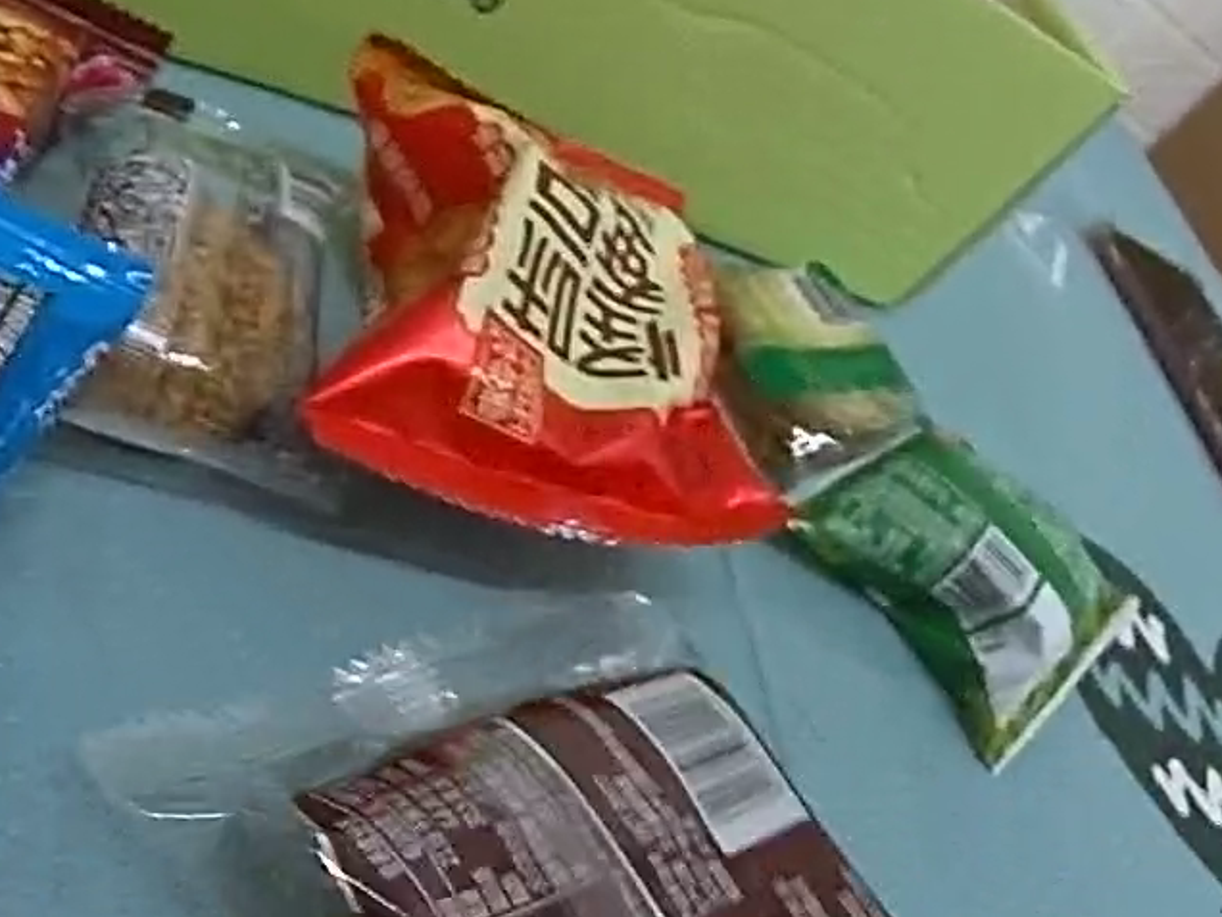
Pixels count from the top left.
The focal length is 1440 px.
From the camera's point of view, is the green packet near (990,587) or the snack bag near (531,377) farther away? green packet
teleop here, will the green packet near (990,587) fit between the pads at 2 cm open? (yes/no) No
